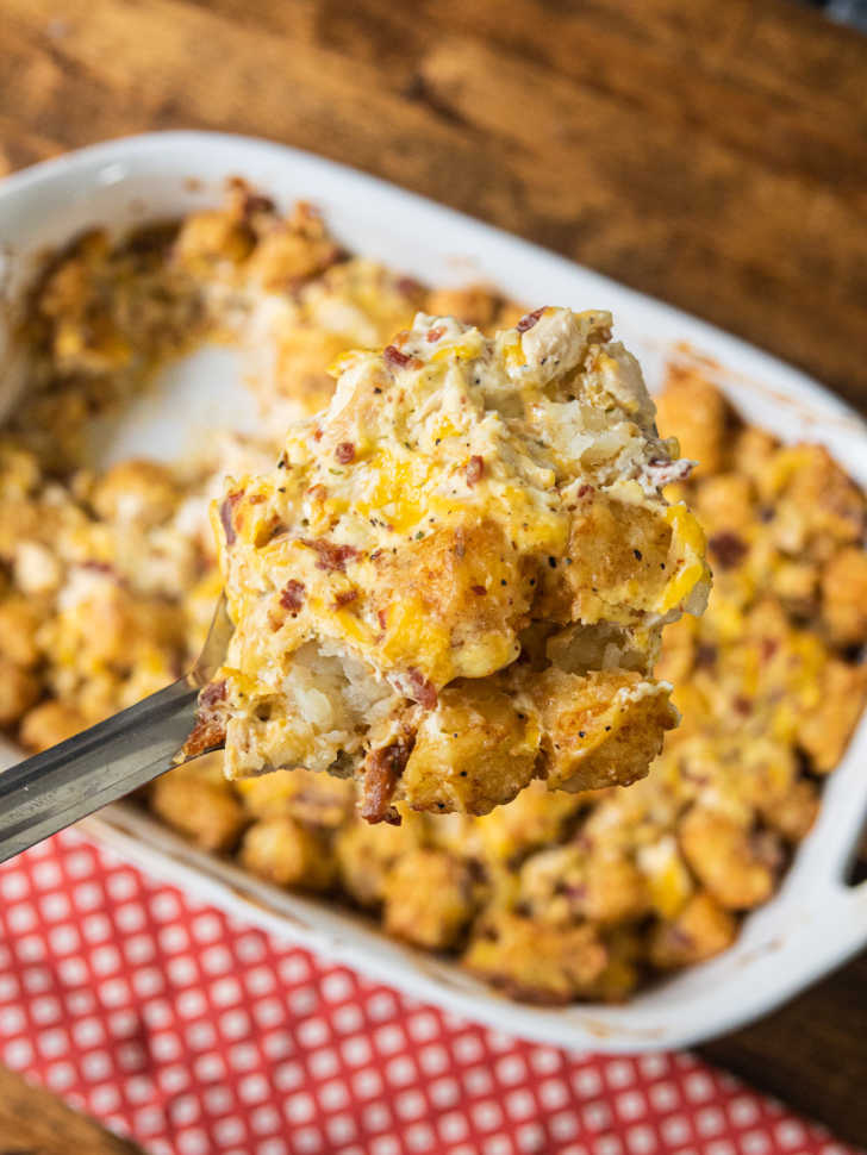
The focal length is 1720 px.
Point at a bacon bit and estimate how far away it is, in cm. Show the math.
Pixel: (384, 779)
Opposite edges: (370, 822), (401, 736)
Span in pixels = √((401 - 370)² + (822 - 736)²) = 91 px
True span ≈ 1.7 cm
Distance from the camera = focal length · true span / span in pixels = 1720 · 1.7 / 91 = 32.1 cm
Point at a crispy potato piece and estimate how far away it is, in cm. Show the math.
Pixel: (453, 603)
Opposite edges: (385, 656), (517, 553)
Span in pixels = √((517 - 385)² + (656 - 553)²) = 167 px
True span ≈ 3.0 cm
Distance from the camera = focal length · true span / span in pixels = 1720 · 3.0 / 167 = 30.9 cm
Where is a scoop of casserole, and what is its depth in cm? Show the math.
Pixel: (457, 573)
Opposite edges: (243, 776), (636, 362)
Span in pixels = √((636 - 243)² + (776 - 362)²) = 571 px
True span ≈ 10.5 cm
Distance from the camera = focal length · true span / span in pixels = 1720 · 10.5 / 571 = 31.6 cm
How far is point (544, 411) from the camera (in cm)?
32.1
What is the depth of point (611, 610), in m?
0.313
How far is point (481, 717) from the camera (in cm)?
31.5
